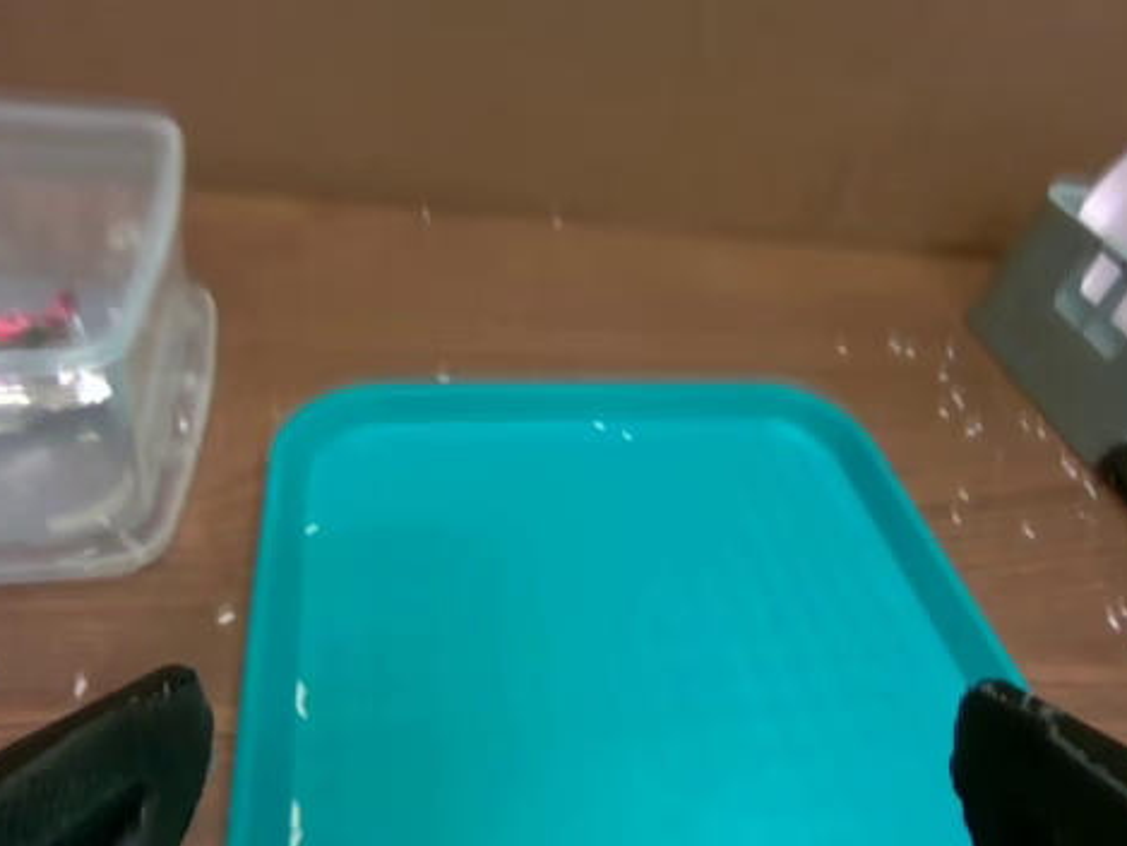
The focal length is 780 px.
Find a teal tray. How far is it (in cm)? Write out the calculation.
Pixel: (623, 645)
Endpoints: (251, 624), (986, 624)
Size in the image = 986 − 251 = 735 px
Real size ≈ 30.4 cm
Depth = focal length × real size / size in the image = 780 × 30.4 / 735 = 32.3 cm
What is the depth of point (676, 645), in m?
0.32
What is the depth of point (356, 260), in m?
0.49
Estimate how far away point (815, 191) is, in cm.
59.2
